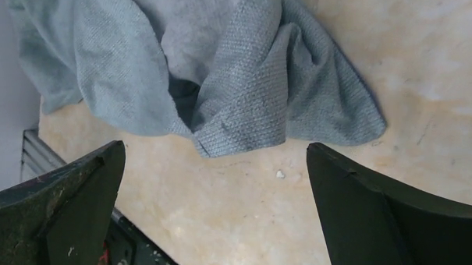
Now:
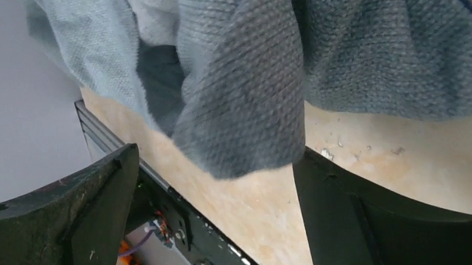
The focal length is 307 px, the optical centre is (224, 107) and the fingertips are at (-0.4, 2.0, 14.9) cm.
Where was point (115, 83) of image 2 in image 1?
[118, 106]
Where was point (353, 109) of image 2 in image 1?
[304, 137]
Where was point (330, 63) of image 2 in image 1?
[296, 105]
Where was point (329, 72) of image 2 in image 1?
[295, 111]
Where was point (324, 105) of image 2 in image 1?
[289, 132]
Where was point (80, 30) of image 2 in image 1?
[101, 59]
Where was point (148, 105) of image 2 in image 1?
[177, 113]
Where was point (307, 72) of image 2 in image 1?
[287, 105]
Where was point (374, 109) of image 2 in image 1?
[316, 138]
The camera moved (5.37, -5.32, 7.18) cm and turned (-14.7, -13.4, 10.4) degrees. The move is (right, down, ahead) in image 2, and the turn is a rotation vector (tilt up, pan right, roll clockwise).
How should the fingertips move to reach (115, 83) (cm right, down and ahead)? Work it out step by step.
Same point in image 1: (118, 106)
Lens distortion: small
Corrected for the turn = (118, 106) rotated by (14.7, 13.4, -10.4) degrees = (186, 40)
Parallax in x = 186 − 115 = 71 px
Pixels from centre = 186 − 224 = -38 px
Depth = (focal length × move right − pixels from centre × move ahead) ÷ parallax = (307 × 5.37 − (-38) × 7.18) ÷ 71 = (1648.59 − (-272.84)) ÷ 71 = 1921.43 ÷ 71 = 27.1 cm
Right of the camera = (x − centre x) × depth ÷ focal length = (115 − 224) × 27.1 ÷ 307 = -9.6 cm
Down from the camera = (y − centre y) × depth ÷ focal length = (83 − 107) × 27.1 ÷ 307 = -2.1 cm
From the fingertips = (right, down, depth) − fingertips = (-9.6, -2.1, 27.1) − (-0.4, 2.0, 14.9) = (-9.2, -4.1, 12.2) cm
Between the fingers? no
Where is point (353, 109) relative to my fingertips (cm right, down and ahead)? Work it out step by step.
Same point in image 1: (304, 137)
Lens distortion: small
Corrected for the turn = (304, 137) rotated by (14.7, 13.4, -10.4) degrees = (386, 33)
Parallax in y = 33 − 109 = -76 px
Pixels from centre = 33 − 107 = -74 px
Depth = (focal length × move down − pixels from centre × move ahead) ÷ parallax = (307 × (-5.32) − (-74) × 7.18) ÷ (-76) = (-1633.24 − (-531.32)) ÷ (-76) = -1101.92 ÷ (-76) = 14.5 cm
Right of the camera = (x − centre x) × depth ÷ focal length = (353 − 224) × 14.5 ÷ 307 = 6.1 cm
Down from the camera = (y − centre y) × depth ÷ focal length = (109 − 107) × 14.5 ÷ 307 = 0.1 cm
From the fingertips = (right, down, depth) − fingertips = (6.1, 0.1, 14.5) − (-0.4, 2.0, 14.9) = (6.5, -1.9, -0.4) cm
Between the fingers? no
